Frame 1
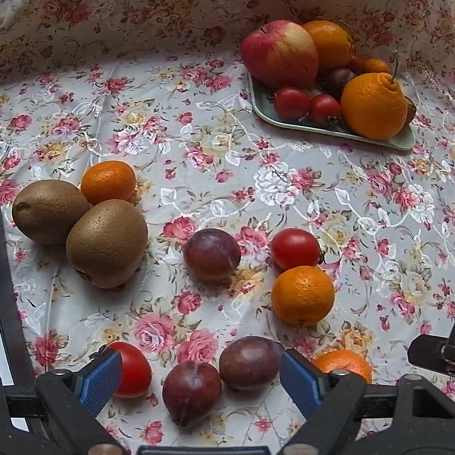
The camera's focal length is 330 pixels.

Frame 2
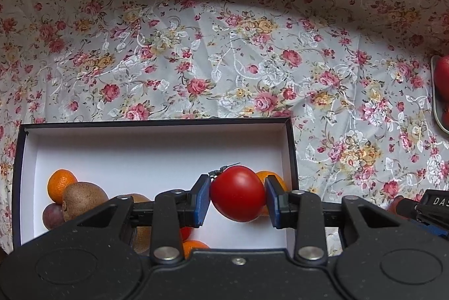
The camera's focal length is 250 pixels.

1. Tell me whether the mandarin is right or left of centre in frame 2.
Left
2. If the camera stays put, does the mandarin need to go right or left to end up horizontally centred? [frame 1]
Left
